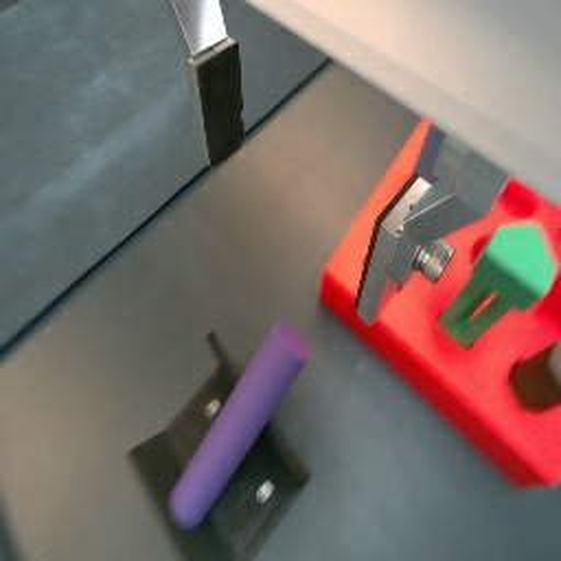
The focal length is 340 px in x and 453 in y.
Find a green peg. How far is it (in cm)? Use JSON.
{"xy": [509, 275], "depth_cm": 22.4}
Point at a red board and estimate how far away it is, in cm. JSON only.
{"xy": [450, 375], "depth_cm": 29.8}
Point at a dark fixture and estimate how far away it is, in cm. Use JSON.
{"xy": [158, 467], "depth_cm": 30.2}
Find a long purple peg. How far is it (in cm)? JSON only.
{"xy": [242, 419], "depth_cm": 25.5}
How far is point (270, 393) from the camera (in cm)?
24.8
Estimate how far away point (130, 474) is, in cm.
32.3
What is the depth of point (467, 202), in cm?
9.4
